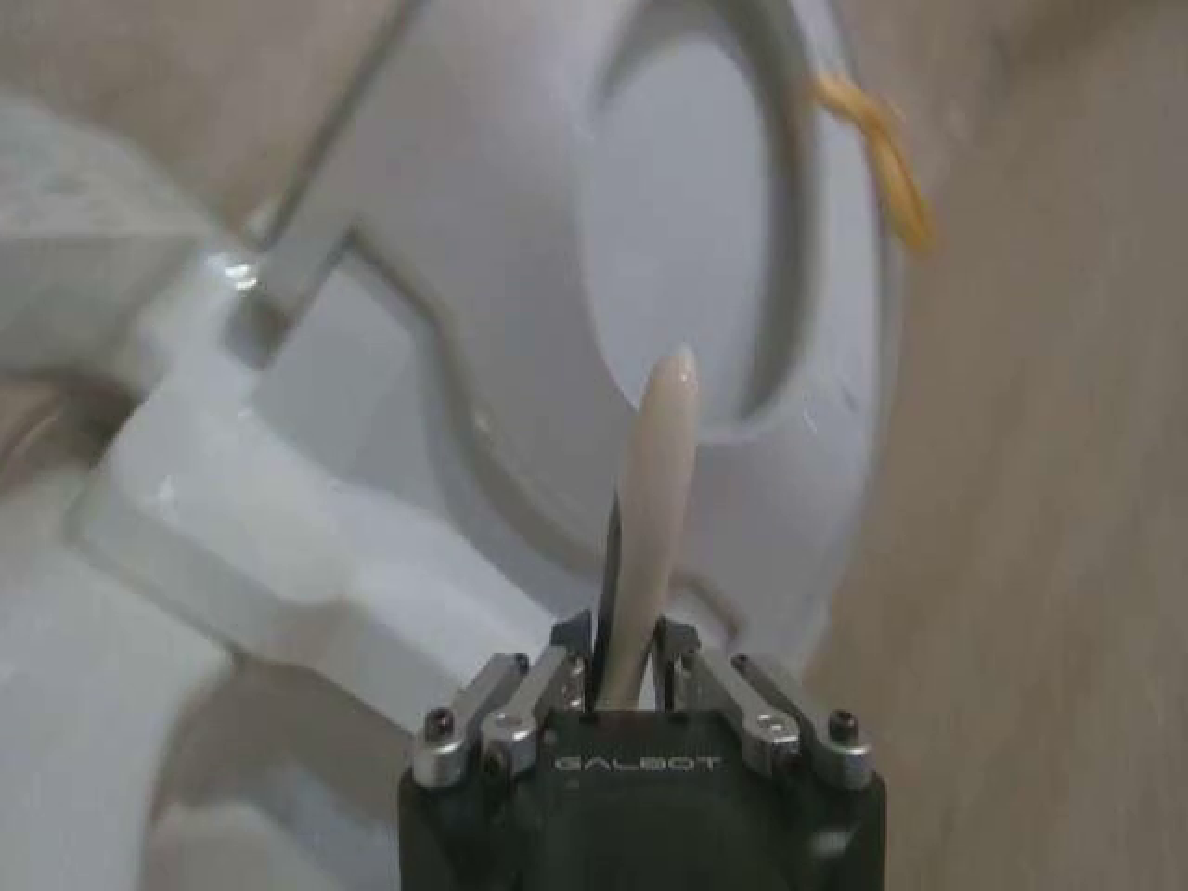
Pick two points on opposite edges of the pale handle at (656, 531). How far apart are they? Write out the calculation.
Real size: about 1.6 cm
Endpoints: (623, 525), (679, 536)
Apparent size = sqrt((679 - 623)^2 + (536 - 525)^2) = 57 px
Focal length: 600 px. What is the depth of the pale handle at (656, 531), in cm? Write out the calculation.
Depth = focal length * real size / apparent size = 600 * 1.6 / 57 = 16.8 cm
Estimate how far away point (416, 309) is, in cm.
32.2
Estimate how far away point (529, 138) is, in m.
0.311
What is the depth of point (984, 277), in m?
0.838
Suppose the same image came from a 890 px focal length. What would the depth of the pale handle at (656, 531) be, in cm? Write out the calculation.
Depth = focal length * real size / apparent size = 890 * 1.6 / 57 = 25.0 cm
